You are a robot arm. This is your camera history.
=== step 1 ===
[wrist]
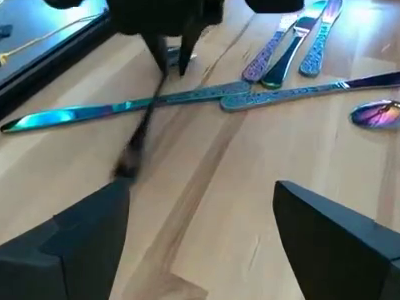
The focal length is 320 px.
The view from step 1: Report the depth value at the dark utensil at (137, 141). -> 0.267 m
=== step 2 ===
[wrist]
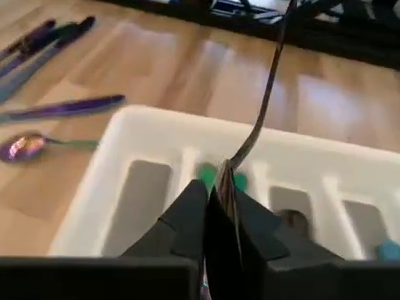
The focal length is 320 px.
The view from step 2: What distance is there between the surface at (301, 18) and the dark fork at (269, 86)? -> 0.134 m
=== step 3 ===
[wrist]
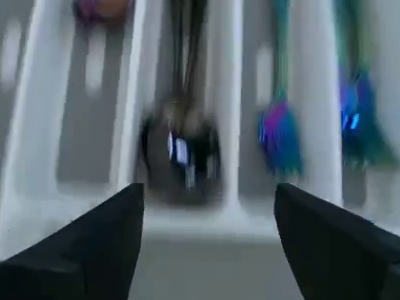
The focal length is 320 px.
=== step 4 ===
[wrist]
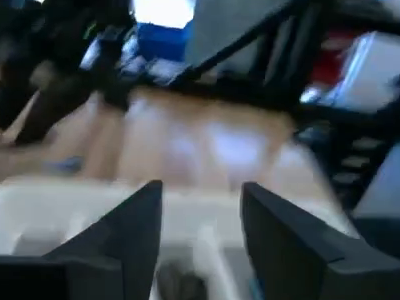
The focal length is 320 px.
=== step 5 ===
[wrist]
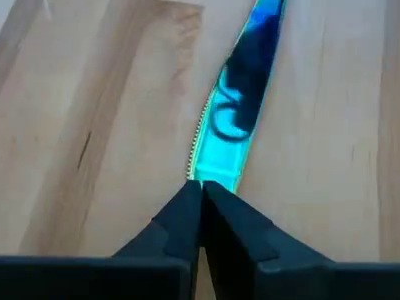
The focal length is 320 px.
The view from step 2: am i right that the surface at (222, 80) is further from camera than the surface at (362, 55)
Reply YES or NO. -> NO
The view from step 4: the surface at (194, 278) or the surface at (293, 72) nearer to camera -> the surface at (194, 278)
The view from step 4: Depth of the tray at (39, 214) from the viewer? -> 0.275 m
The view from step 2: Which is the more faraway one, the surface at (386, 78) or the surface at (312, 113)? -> the surface at (386, 78)
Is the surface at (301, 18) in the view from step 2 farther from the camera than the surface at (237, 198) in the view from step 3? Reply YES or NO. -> YES
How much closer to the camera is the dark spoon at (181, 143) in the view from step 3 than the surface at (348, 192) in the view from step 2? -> 0.102 m
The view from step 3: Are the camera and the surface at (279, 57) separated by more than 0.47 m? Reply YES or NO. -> NO
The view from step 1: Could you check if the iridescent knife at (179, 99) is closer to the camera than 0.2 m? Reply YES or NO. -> NO
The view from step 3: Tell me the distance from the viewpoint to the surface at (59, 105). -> 0.215 m
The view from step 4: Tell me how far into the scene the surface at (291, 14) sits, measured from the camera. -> 0.573 m
